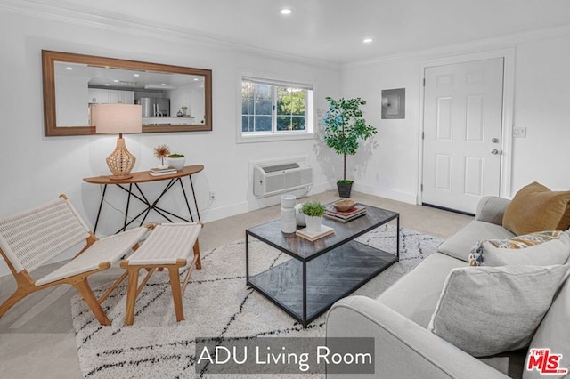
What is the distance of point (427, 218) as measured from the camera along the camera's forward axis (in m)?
4.31

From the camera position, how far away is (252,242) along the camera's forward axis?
3412 millimetres

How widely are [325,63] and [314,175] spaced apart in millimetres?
1797

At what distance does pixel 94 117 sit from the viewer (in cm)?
321

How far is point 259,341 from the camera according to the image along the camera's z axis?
194 centimetres

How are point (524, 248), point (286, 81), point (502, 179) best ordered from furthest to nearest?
point (286, 81) → point (502, 179) → point (524, 248)

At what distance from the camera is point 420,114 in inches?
190

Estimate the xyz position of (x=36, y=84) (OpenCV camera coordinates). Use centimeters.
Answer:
(-213, -90, 291)

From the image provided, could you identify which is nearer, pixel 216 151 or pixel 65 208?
pixel 65 208

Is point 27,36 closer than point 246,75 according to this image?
Yes

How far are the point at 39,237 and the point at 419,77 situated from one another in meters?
4.72

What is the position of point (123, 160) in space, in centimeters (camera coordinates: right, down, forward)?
(-151, -27, 318)

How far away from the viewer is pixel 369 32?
377cm

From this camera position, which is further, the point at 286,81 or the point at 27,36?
the point at 286,81

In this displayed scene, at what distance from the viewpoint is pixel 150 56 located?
3539 mm

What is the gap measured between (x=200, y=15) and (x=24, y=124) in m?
1.80

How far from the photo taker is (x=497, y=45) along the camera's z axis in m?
4.01

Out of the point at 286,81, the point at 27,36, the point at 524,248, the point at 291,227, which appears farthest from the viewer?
the point at 286,81

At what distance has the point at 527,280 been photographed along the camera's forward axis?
3.32ft

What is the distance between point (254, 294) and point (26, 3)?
9.71 ft

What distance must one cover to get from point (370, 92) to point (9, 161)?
4670mm

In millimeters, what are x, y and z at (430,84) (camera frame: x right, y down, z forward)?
(2003, -1451, 4664)

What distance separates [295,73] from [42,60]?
3.15 metres
